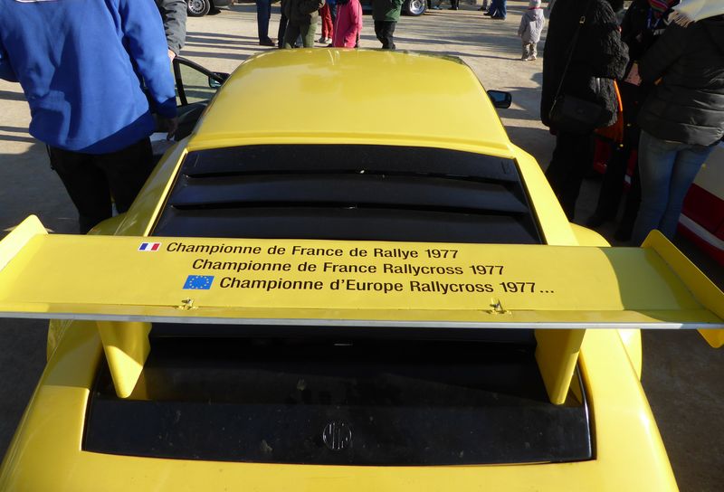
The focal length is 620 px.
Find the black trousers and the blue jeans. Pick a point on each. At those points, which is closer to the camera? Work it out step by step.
Black trousers: at (103, 179), depth ≈ 280.0 cm
Blue jeans: at (664, 183), depth ≈ 314.6 cm
Compare the depths: 280.0 < 314.6
Closer: black trousers
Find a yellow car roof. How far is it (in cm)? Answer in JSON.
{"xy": [351, 100], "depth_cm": 220.6}
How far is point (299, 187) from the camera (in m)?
1.985
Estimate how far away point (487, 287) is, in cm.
146.2
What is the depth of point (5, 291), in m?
1.418
